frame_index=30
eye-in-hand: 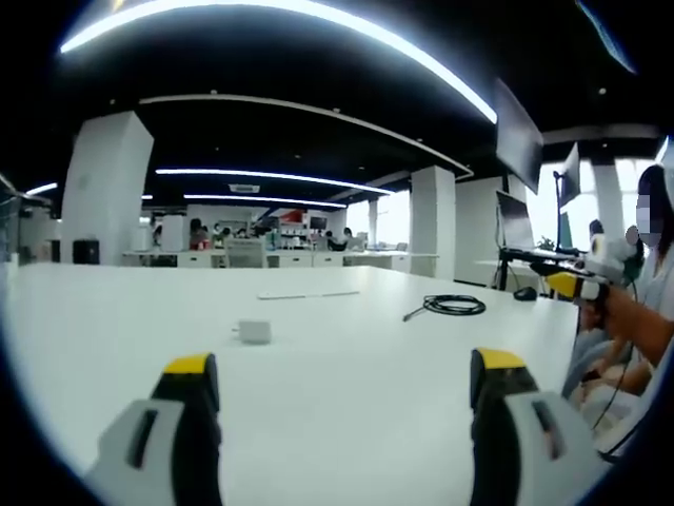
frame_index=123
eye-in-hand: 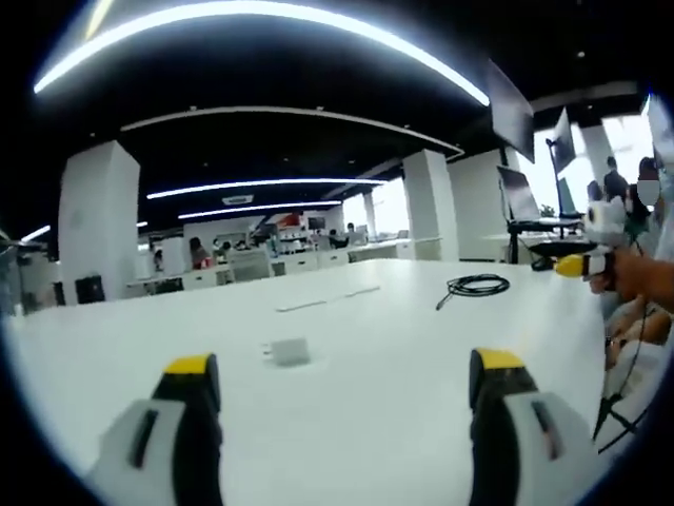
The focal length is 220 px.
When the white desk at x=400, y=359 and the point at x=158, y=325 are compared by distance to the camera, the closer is the white desk at x=400, y=359.
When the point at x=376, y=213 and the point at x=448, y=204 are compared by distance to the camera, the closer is the point at x=448, y=204.
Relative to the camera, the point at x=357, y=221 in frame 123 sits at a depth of 5805 mm.
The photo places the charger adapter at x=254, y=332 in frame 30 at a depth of 285 mm.
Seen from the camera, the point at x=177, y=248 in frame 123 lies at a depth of 1922 mm.
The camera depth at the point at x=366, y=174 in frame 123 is 5555 mm.
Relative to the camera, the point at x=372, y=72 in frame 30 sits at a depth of 1896 mm.
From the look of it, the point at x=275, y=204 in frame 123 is 5790 mm from the camera.
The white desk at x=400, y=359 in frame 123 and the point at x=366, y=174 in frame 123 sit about 5769 mm from each other.
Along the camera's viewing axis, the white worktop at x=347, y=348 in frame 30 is 290 mm out.
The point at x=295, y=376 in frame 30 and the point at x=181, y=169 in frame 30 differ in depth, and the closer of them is the point at x=295, y=376 in frame 30.
